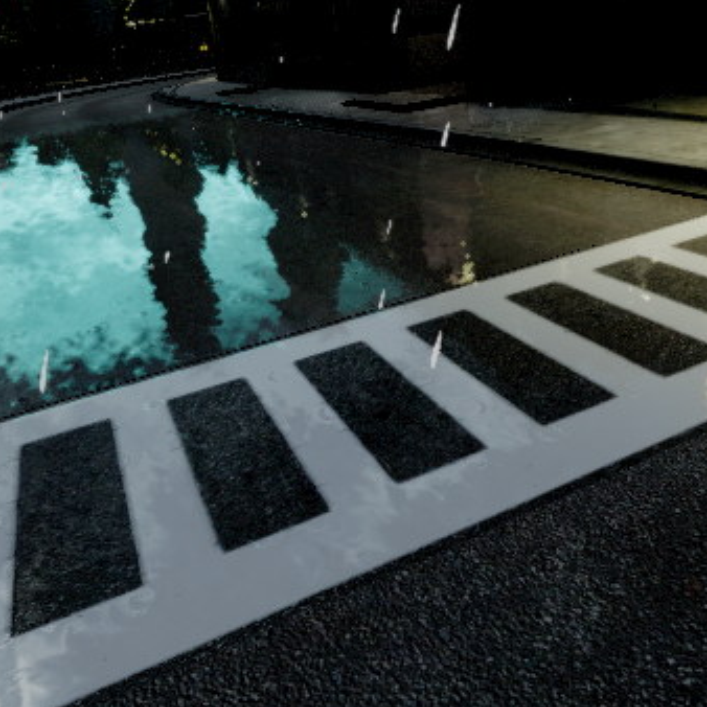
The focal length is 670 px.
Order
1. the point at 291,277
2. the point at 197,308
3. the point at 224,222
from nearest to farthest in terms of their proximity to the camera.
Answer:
the point at 197,308, the point at 291,277, the point at 224,222

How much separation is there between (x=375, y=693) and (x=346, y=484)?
1.36 meters

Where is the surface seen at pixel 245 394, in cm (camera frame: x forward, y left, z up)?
(522, 83, -28)

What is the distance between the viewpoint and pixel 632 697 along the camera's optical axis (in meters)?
2.75

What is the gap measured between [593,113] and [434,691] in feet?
42.6

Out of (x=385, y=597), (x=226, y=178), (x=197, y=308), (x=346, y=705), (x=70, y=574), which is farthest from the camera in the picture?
(x=226, y=178)

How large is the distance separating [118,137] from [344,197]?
1446cm

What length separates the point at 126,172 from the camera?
1508 cm

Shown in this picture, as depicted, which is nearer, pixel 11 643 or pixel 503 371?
pixel 11 643

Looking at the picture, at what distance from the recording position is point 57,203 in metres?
12.7

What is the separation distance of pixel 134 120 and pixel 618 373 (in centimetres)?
2598

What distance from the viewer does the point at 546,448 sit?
4.17m

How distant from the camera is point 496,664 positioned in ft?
9.66

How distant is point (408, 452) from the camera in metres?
4.31

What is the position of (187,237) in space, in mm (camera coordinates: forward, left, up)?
(9438, 2379, 1699)

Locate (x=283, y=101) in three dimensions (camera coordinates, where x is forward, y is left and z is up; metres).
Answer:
(23.52, 2.57, 9.26)

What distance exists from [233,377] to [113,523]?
5.59 feet

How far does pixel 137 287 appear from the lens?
305 inches

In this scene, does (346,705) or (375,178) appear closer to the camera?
(346,705)

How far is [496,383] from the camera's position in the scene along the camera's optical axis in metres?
4.91

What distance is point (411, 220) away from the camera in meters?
8.86

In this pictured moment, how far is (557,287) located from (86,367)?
437 cm

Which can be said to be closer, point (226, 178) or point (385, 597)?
point (385, 597)
